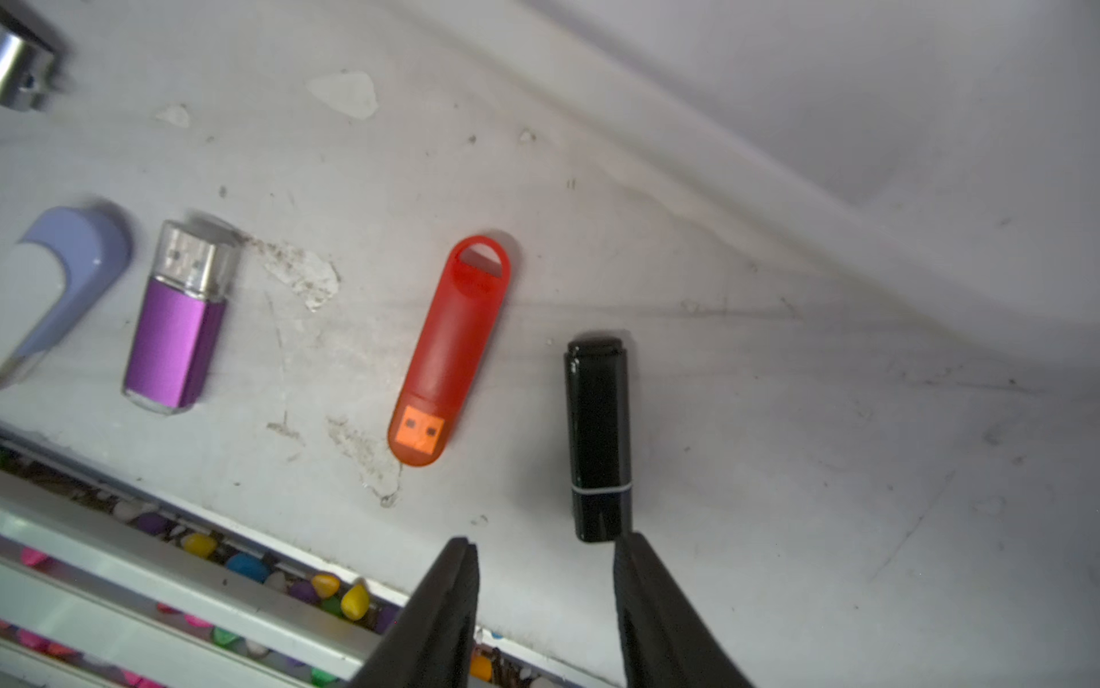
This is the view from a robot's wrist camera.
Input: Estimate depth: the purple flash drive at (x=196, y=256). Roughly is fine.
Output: 10 cm
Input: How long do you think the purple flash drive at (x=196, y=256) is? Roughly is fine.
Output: 5 cm
